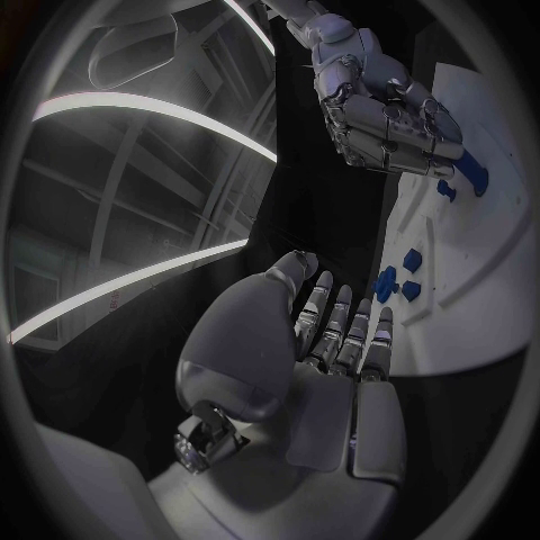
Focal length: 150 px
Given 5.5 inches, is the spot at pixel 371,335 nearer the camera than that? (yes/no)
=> no
